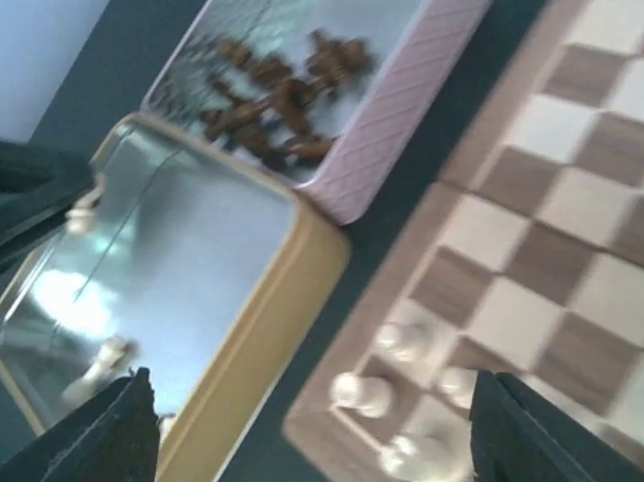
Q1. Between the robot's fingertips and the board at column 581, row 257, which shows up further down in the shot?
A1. In the shot, the robot's fingertips appear further down.

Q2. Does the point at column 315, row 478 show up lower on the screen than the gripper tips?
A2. Yes.

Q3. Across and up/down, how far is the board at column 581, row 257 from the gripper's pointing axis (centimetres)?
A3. You'd move 11.1 cm right and 4.7 cm down.

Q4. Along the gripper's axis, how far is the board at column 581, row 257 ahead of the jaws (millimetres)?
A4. About 128 mm, forward only.

